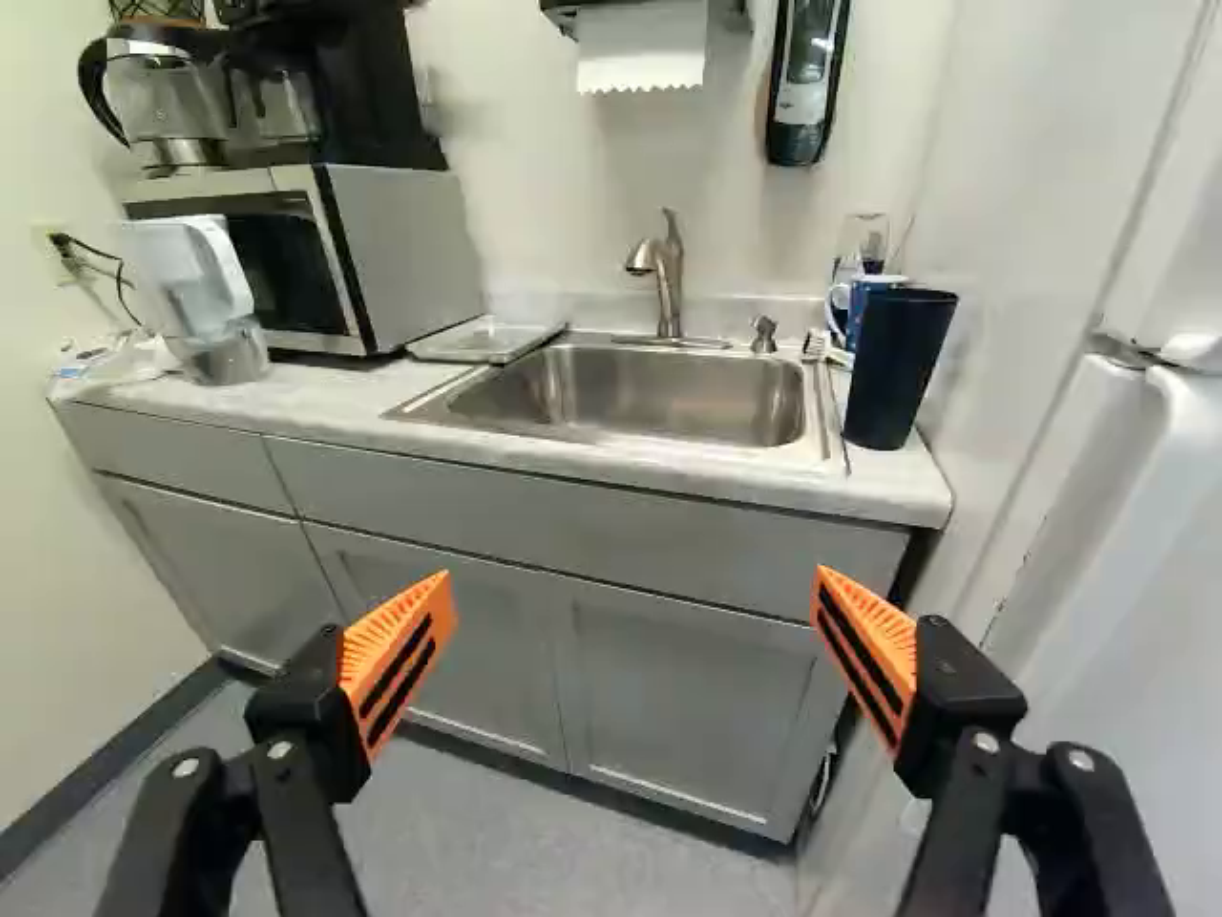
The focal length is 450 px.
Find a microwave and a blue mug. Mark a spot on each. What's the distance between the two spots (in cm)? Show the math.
Microwave: pixel (358, 258), depth ≈ 75.3 cm
Blue mug: pixel (850, 297), depth ≈ 78.7 cm
Gap across the image ≈ 84.2 cm
Depth gap = 78.7 - 75.3 = 3.4 cm
Distance = √(gap across the image² + depth gap²) = √(84.2² + 3.4²) = 84.3 cm
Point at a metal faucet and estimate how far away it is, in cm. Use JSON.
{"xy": [655, 256], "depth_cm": 71.7}
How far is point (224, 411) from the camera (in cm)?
69.1
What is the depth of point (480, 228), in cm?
104.5
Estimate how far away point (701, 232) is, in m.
0.929
